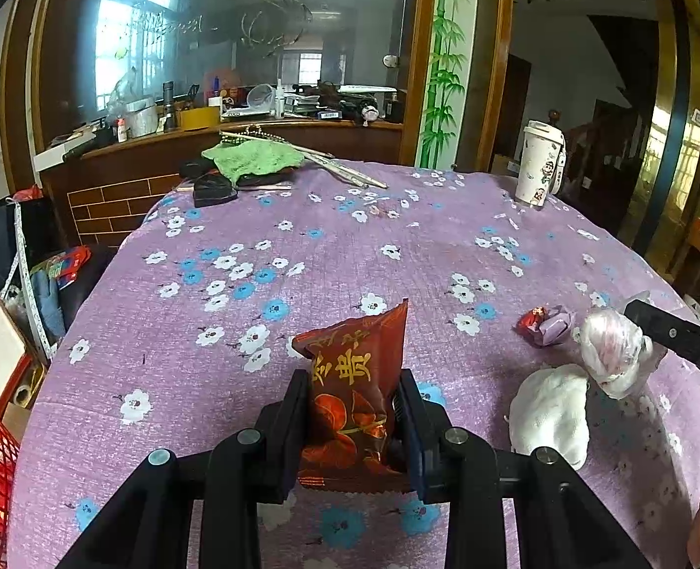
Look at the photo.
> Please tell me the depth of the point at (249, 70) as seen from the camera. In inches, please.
27.6 inches
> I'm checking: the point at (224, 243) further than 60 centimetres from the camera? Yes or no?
no
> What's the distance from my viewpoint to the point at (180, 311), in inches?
8.9 inches
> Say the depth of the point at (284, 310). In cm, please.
23.8 centimetres
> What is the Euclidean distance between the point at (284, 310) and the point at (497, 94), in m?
0.902 metres
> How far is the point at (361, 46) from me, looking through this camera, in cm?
71.6 centimetres
